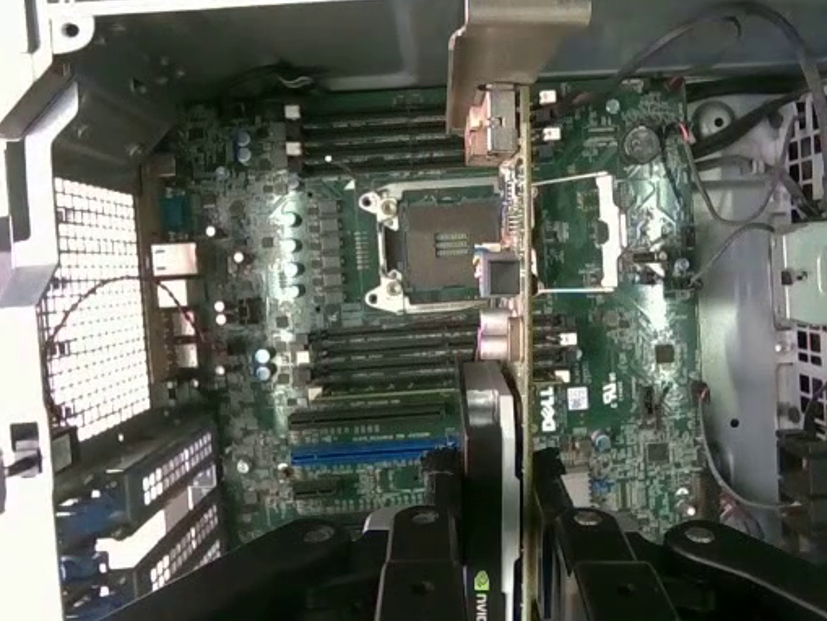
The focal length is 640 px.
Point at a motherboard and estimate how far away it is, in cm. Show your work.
Position in the image: (369, 262)
Endpoints: (168, 324), (695, 308)
Apparent size = sqrt((695 - 168)^2 + (324 - 308)^2) = 527 px
Real size: about 30.1 cm
Depth = focal length * real size / apparent size = 640 * 30.1 / 527 = 36.6 cm
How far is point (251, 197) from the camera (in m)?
0.369
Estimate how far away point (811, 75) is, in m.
0.290
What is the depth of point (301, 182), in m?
0.368
